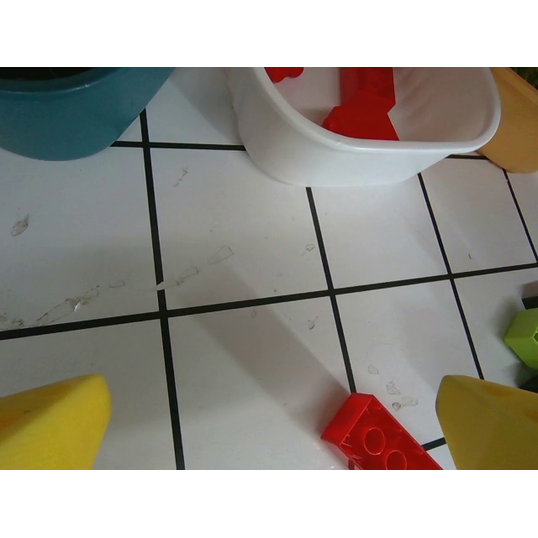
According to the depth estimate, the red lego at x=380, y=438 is 17 cm from the camera.
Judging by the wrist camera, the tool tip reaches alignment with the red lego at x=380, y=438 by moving down.
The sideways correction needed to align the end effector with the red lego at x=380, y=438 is 6 cm to the right.
